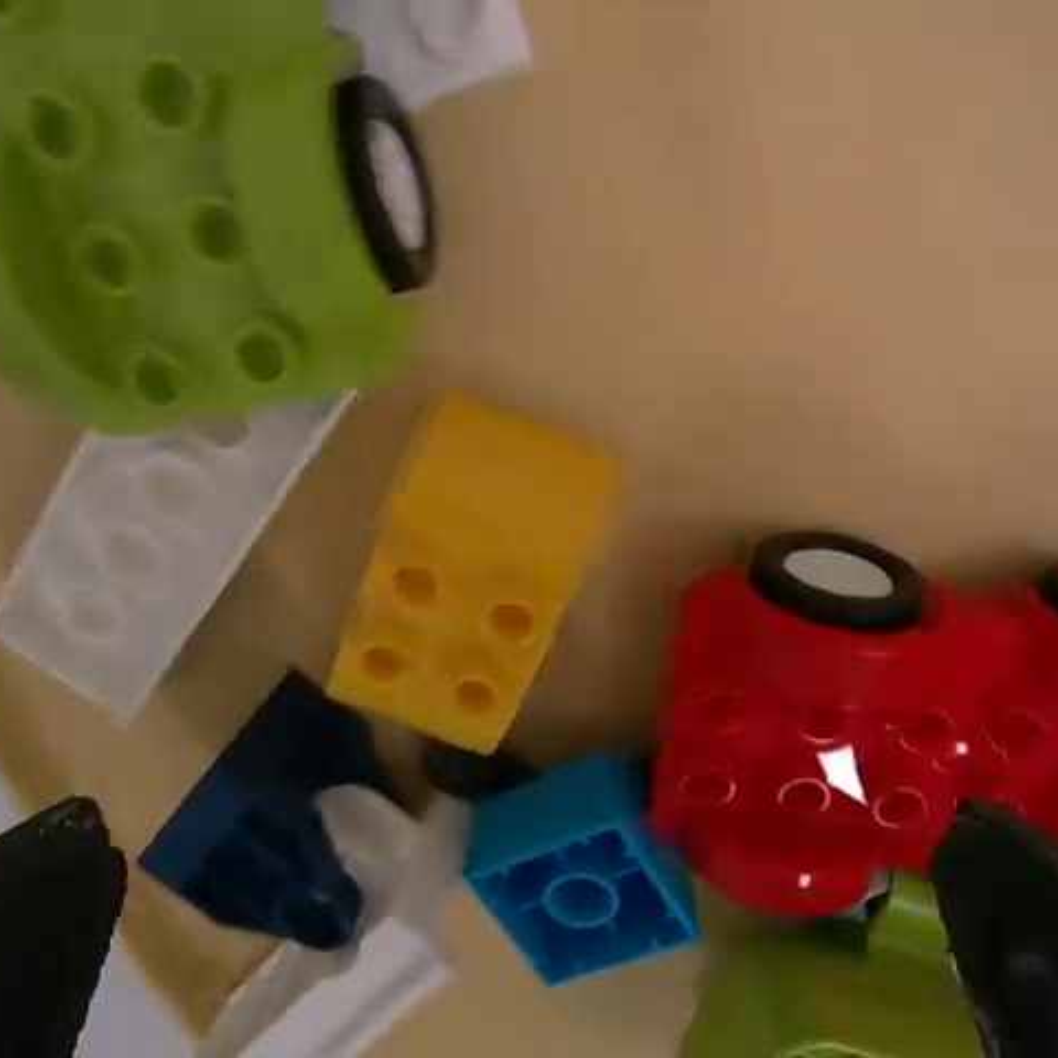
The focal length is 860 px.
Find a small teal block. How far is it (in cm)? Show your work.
Pixel: (580, 871)
Endpoints: (532, 780), (619, 966)
Size in pixels = √((619 − 532)² + (966 − 780)²) = 205 px
Actual size ≈ 3.7 cm
Distance from the camera = focal length × actual size ÷ size in pixels = 860 × 3.7 ÷ 205 = 15.5 cm
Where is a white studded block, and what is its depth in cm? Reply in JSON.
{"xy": [157, 541], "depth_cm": 15.0}
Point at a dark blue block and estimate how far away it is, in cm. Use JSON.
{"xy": [267, 818], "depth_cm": 14.8}
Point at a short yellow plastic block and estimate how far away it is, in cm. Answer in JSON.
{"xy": [481, 554], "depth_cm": 13.5}
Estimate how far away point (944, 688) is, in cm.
13.3
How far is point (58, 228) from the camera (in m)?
0.112
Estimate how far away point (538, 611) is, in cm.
13.7
